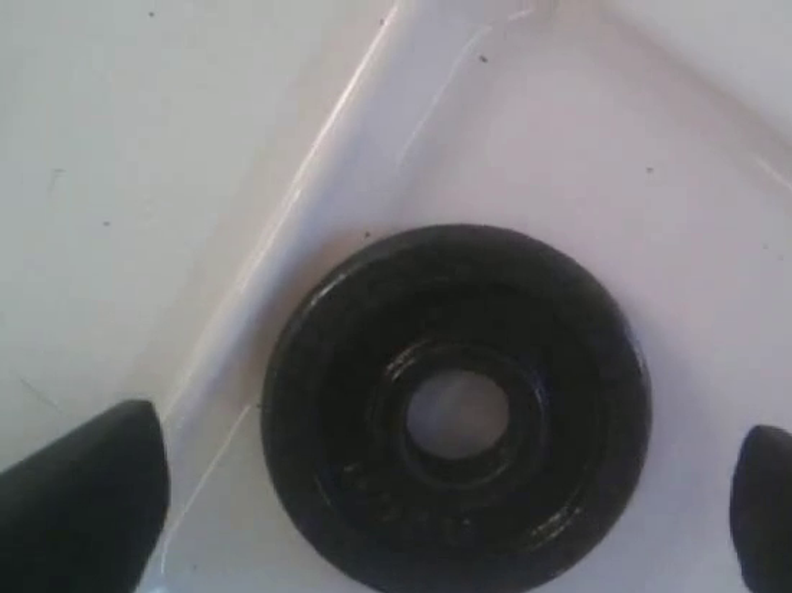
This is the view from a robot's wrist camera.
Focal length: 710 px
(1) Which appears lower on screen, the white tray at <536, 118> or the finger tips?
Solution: In the photo, the finger tips appear lower than the white tray at <536, 118>.
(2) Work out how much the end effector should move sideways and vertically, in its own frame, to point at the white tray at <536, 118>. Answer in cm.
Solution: It's 1.9cm right and 5.6cm up in the gripper's frame.
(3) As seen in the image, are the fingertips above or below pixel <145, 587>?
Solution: In the image, the fingertips are above pixel <145, 587>.
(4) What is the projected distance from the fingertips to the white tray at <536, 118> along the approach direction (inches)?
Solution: Roughly 2.7in ahead of the tips.
